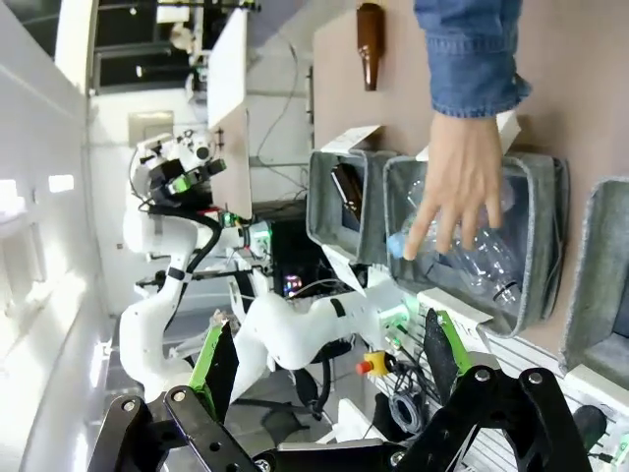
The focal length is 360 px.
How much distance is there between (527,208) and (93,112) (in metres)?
5.724

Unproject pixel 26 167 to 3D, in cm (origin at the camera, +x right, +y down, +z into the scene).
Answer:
(-251.5, -65.1, 235.5)

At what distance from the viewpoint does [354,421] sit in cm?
105.1

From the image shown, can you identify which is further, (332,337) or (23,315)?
(23,315)

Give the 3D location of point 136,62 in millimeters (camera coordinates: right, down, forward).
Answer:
(-2711, -2732, 4507)

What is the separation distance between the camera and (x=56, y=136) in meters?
3.194

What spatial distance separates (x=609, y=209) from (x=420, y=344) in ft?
2.106

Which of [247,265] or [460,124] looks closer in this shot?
[460,124]

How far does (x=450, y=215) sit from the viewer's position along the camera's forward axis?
364mm

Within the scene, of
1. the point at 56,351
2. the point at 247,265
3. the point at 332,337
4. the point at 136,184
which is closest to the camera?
the point at 136,184

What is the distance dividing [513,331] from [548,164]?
8.07 inches

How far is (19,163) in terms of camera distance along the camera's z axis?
2205 millimetres

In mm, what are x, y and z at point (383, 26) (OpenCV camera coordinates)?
(145, -452, 647)

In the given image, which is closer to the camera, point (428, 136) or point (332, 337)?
point (428, 136)

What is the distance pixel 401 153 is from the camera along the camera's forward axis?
0.680 meters

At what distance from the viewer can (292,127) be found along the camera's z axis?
2.795m

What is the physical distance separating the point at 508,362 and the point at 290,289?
6.953 ft

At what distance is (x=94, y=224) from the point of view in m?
4.756

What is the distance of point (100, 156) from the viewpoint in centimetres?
461.9

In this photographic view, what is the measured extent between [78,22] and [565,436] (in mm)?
6120

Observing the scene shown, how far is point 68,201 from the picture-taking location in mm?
3605

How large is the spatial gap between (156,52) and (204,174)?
530.3 cm

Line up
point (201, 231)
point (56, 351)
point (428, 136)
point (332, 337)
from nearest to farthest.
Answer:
point (428, 136)
point (201, 231)
point (332, 337)
point (56, 351)
